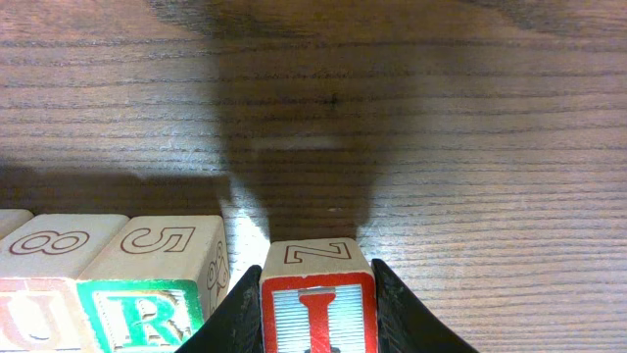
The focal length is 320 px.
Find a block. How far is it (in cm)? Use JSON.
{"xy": [316, 282], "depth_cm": 8.1}
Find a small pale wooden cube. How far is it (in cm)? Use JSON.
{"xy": [51, 248], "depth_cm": 8.6}
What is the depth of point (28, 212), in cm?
10.2
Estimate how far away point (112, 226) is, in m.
0.097
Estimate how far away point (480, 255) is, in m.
0.116
